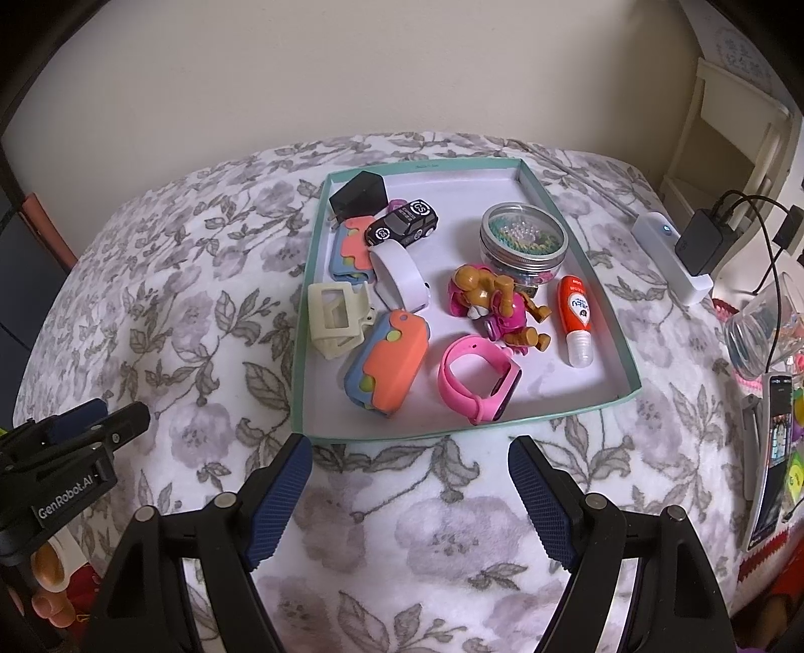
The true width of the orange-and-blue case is 1.6 inches.
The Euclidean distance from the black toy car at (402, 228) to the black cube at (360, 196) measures 2.6 inches.
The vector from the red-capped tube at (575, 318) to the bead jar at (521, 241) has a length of 2.7 inches.
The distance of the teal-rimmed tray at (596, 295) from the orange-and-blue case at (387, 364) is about 6.7 inches.
